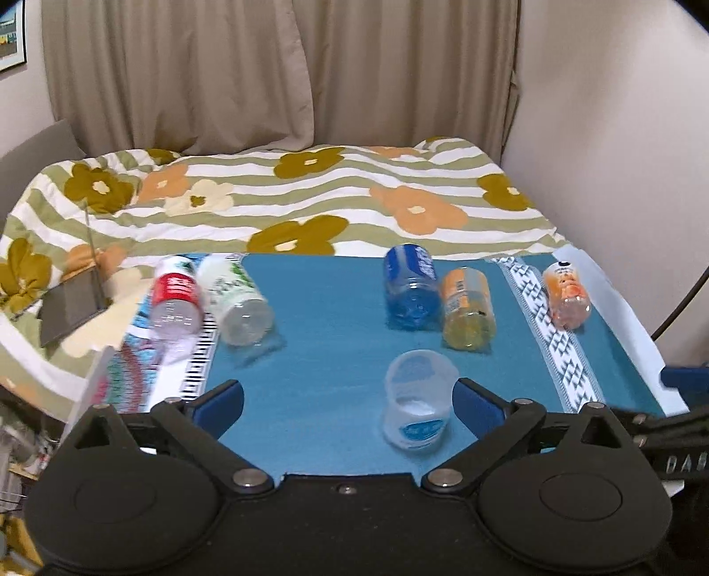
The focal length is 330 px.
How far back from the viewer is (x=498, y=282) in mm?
440

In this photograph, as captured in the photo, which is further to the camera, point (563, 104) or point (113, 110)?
point (113, 110)

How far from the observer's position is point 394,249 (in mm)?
392

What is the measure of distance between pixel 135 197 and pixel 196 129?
1.698ft

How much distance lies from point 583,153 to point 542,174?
253 millimetres

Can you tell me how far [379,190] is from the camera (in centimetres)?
92.4

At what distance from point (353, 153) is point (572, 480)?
1.219 meters

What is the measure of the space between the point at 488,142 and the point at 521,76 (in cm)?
38.3

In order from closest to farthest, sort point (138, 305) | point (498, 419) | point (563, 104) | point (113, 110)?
point (498, 419) < point (138, 305) < point (563, 104) < point (113, 110)

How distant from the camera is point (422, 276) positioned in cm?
34.7

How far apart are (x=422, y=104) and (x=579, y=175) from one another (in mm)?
810

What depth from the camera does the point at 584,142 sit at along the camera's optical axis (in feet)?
2.597

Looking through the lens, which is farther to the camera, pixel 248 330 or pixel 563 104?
pixel 563 104

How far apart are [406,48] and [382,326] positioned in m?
1.345

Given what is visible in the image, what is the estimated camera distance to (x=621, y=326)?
0.334 meters

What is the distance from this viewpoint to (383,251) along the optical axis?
0.719 meters

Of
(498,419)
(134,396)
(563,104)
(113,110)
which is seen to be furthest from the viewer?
(113,110)

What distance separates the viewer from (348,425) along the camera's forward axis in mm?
294

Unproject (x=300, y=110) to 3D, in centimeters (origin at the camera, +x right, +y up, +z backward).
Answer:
(-18.9, 78.6, -114.6)

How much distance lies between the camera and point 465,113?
51.73 inches

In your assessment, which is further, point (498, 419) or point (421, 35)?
point (421, 35)

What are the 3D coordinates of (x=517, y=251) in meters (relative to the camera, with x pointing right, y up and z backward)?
(0.388, 0.126, -0.676)

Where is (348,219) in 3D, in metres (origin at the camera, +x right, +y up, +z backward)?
(0.002, 0.216, -0.796)
